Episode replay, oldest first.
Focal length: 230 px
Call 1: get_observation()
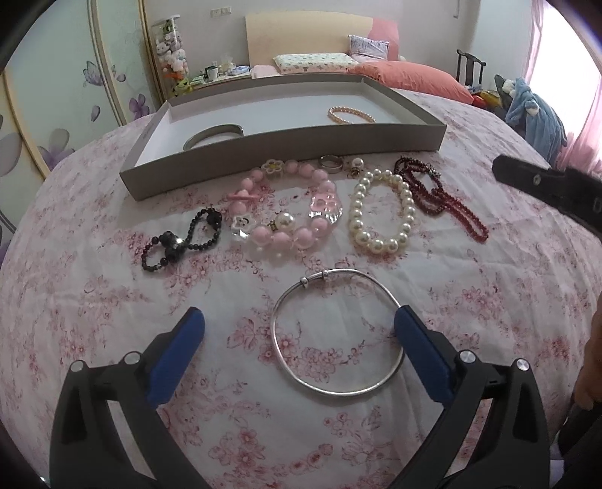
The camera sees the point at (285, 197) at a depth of 17 cm.
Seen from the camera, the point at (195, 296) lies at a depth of 12 cm.
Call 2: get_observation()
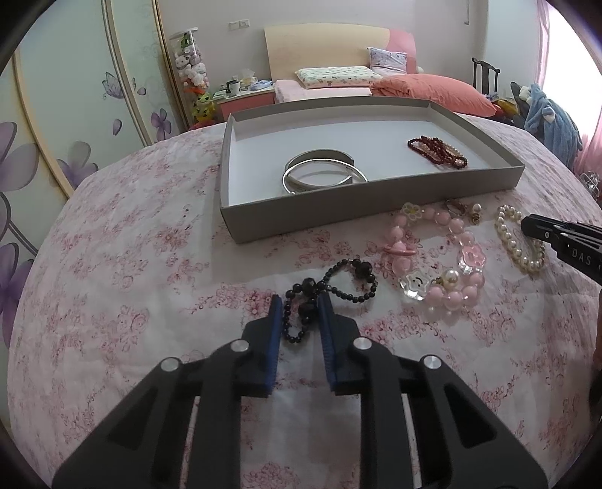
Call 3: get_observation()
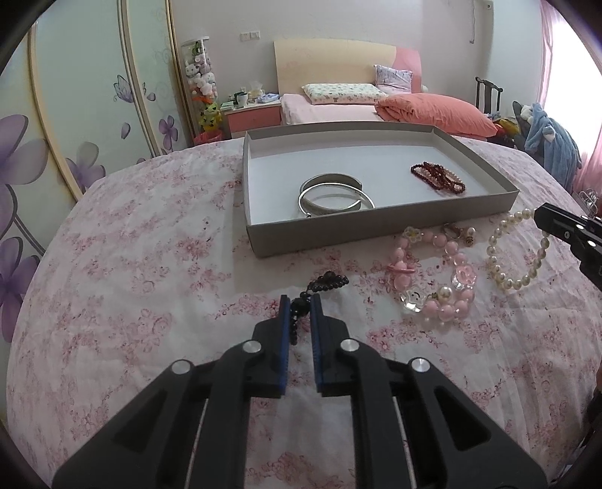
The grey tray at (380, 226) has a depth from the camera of 18 cm.
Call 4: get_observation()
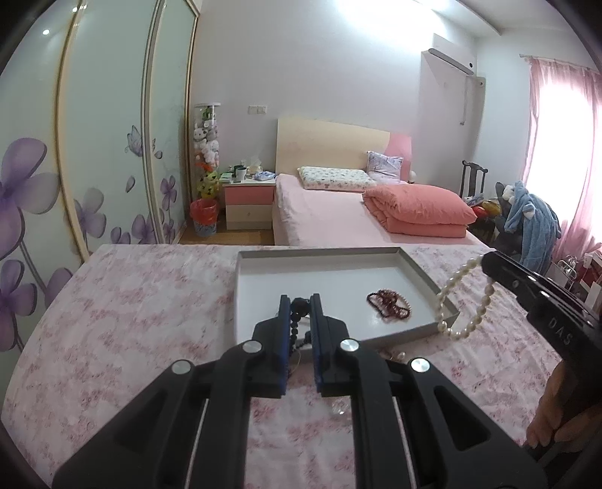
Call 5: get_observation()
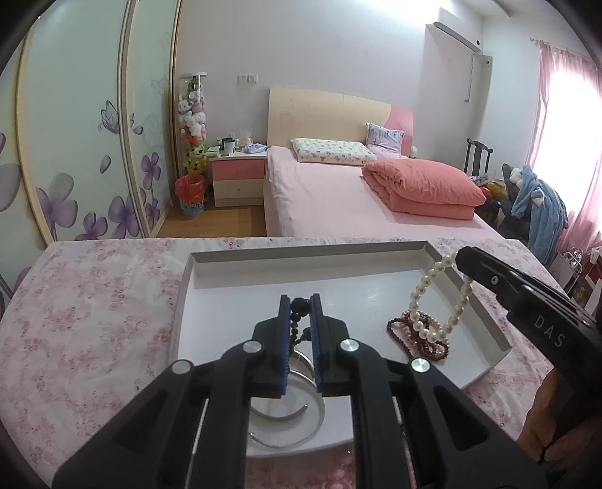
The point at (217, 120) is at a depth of 175 cm.
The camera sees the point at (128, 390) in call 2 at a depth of 9 cm.
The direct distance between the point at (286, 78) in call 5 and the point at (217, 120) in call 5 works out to 72 cm.
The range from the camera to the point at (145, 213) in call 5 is 134 cm.
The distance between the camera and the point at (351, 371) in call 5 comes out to 7 cm.
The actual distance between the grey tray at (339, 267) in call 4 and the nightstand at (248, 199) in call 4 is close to 169 cm.
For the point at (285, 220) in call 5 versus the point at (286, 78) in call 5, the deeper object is the point at (286, 78) in call 5.
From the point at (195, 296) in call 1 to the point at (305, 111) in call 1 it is 25 cm.
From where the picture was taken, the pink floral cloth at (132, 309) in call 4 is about 28 cm away.
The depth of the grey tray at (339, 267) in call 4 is 43 cm.
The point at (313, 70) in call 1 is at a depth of 138 cm.
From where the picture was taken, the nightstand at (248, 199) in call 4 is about 197 cm away.
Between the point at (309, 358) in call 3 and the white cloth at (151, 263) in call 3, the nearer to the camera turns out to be the point at (309, 358) in call 3.
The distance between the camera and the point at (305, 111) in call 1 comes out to 26 cm.
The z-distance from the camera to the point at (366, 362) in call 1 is 10 cm.
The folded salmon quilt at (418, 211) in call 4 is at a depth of 122 cm.
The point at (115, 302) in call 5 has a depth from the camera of 20 cm.
